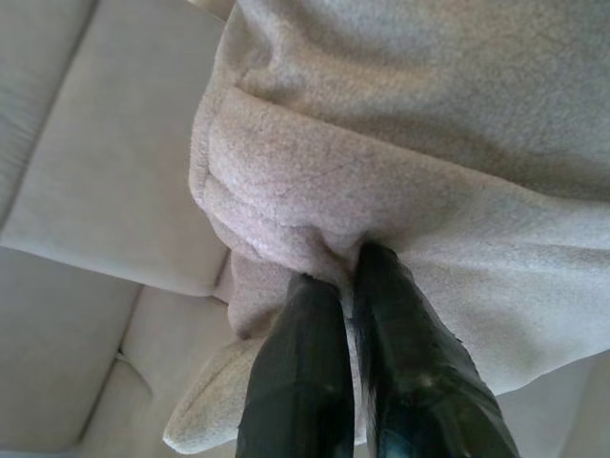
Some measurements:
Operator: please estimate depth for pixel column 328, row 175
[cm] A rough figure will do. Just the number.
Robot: 7
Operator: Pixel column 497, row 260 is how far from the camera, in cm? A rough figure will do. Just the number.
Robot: 10
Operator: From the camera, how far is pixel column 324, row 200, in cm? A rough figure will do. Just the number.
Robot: 7
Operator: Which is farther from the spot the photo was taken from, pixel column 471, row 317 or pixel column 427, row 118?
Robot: pixel column 471, row 317
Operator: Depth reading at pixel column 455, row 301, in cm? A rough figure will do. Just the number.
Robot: 12
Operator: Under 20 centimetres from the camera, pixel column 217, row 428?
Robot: Yes
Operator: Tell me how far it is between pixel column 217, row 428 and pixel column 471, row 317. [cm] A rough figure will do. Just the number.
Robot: 8
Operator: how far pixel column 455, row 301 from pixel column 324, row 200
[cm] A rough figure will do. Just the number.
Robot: 7
